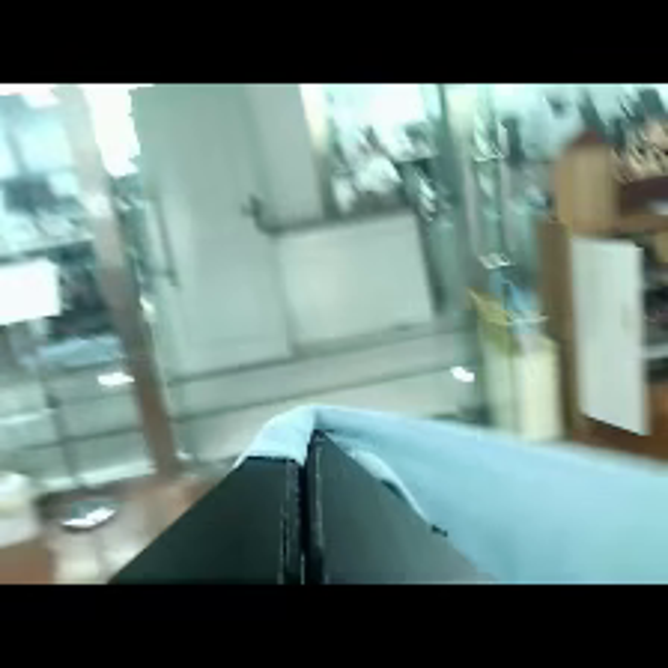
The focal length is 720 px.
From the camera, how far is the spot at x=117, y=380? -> about 1828 mm
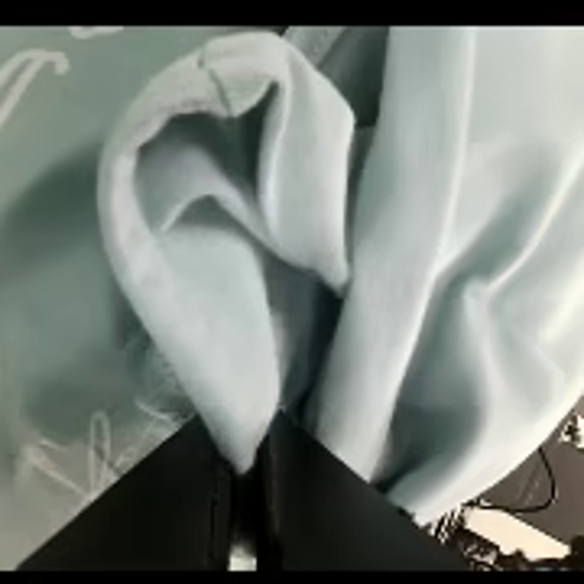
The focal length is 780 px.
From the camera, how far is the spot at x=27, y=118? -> about 133 mm
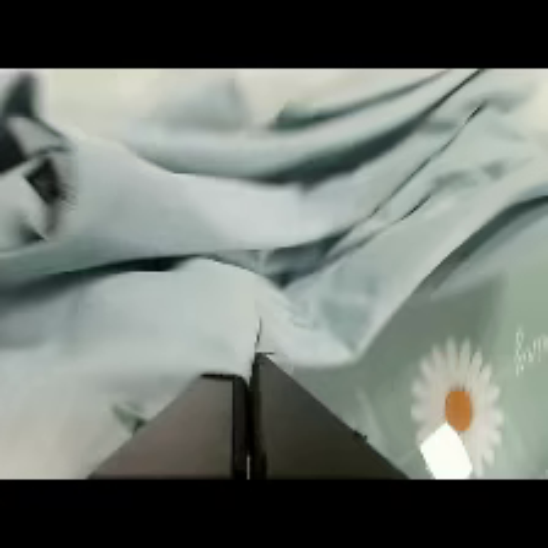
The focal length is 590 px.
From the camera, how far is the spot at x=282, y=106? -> about 441 mm
